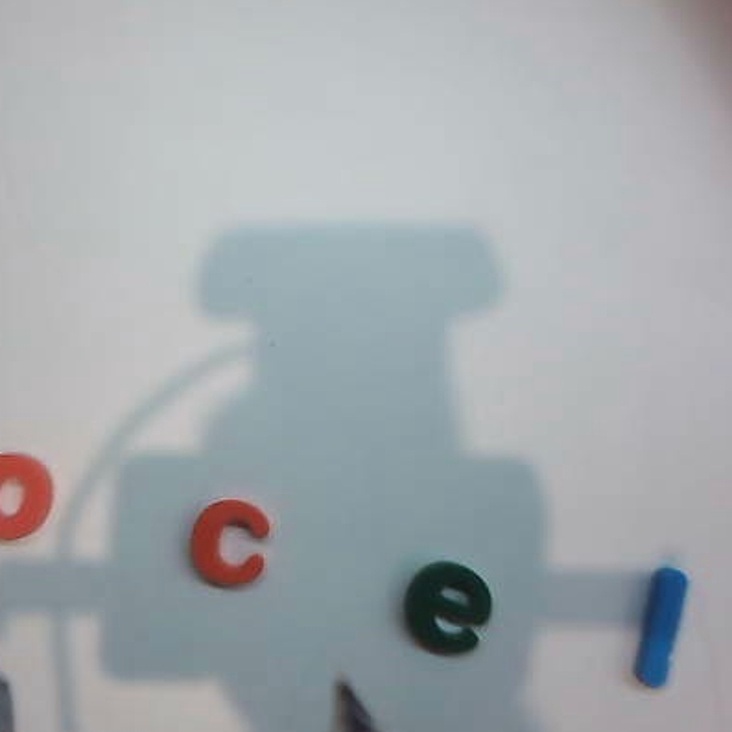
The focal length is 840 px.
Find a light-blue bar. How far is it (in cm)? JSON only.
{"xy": [661, 625], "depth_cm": 22.9}
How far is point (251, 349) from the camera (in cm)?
24.8
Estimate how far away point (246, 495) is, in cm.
24.3
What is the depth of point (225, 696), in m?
0.236
